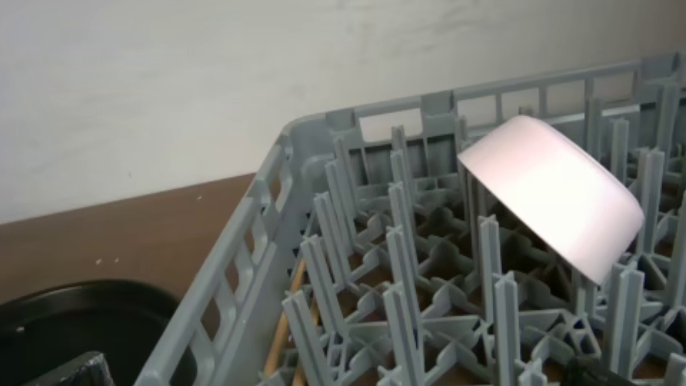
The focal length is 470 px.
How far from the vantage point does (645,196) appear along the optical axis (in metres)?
0.31

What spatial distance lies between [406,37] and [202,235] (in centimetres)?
34.1

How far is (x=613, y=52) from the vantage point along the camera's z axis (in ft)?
1.90

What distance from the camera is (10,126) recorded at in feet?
2.07

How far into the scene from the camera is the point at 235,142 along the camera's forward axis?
63.9cm

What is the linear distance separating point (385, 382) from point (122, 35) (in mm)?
560

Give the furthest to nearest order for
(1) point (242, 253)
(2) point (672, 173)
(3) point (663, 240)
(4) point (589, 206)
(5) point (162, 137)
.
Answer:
(5) point (162, 137)
(2) point (672, 173)
(3) point (663, 240)
(1) point (242, 253)
(4) point (589, 206)

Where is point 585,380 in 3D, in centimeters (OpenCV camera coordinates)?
(4.5, 3.5, 8.6)

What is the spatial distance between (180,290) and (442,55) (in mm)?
411

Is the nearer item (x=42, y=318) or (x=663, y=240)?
(x=663, y=240)

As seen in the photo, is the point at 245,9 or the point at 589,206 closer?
the point at 589,206

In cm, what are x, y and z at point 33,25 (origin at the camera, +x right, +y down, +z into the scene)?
(-38.8, -21.1, 57.2)

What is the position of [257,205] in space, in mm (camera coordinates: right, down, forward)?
(-64, 9, 348)

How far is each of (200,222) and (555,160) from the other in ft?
1.37

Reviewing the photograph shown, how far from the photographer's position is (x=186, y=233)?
0.54 metres

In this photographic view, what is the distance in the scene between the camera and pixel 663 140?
40.5 cm

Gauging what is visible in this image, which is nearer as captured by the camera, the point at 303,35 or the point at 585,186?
the point at 585,186

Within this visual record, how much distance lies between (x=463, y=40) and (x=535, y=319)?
38.6 cm

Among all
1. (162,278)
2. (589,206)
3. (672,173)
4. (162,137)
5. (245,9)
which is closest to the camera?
(589,206)

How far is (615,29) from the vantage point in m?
0.57

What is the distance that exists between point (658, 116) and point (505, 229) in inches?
6.78

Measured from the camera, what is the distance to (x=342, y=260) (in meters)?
0.37

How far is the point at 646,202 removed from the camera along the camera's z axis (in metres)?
0.32
